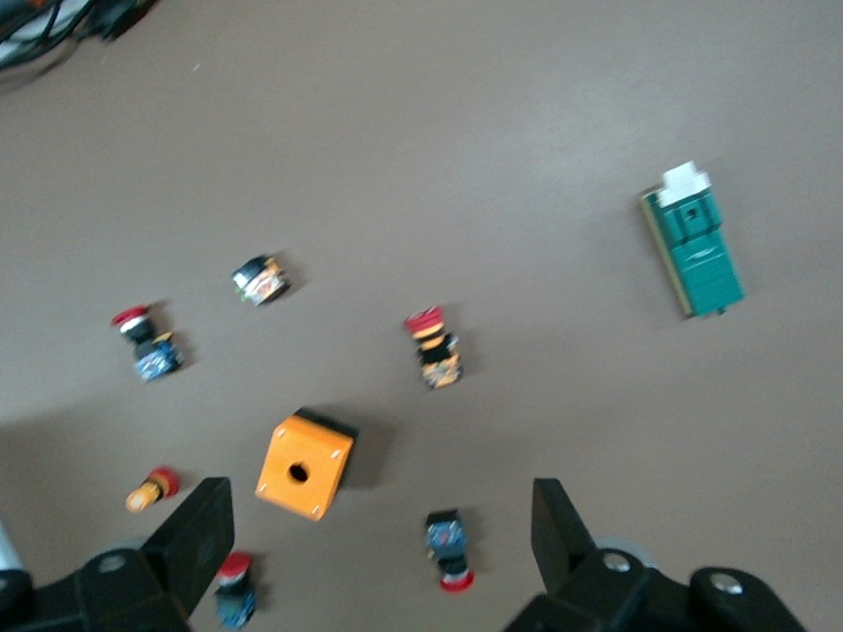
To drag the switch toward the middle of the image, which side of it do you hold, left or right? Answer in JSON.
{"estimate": "left"}

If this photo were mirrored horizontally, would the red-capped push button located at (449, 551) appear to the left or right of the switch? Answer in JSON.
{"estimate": "right"}

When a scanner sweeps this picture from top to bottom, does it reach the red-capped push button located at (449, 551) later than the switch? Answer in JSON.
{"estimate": "yes"}

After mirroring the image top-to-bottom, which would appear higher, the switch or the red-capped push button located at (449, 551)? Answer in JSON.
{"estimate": "the red-capped push button"}

